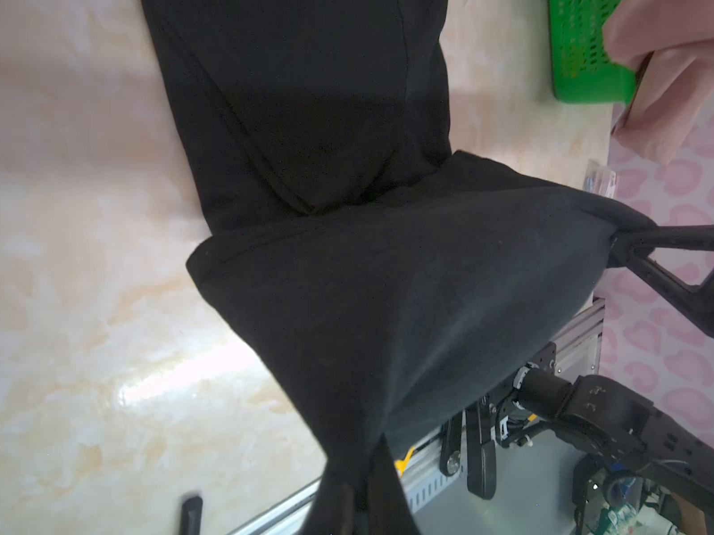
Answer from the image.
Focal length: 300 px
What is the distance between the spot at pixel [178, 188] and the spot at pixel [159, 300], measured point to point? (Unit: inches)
2.9 inches.

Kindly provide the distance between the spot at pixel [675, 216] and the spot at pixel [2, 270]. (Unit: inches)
33.2 inches.

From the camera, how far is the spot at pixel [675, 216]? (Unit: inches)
20.6 inches.

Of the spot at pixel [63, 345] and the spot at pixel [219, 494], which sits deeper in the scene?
The spot at pixel [219, 494].

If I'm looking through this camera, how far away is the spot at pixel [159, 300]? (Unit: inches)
8.2 inches.

